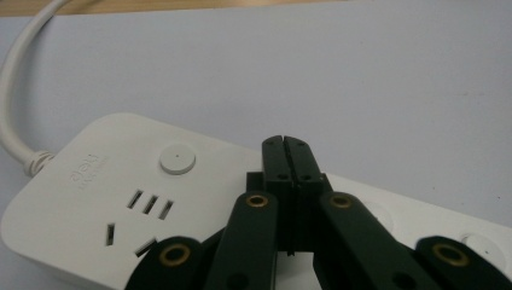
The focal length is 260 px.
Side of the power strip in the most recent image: left.
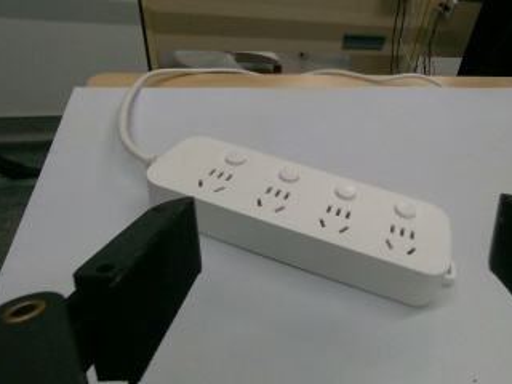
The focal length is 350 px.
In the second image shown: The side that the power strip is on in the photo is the right.
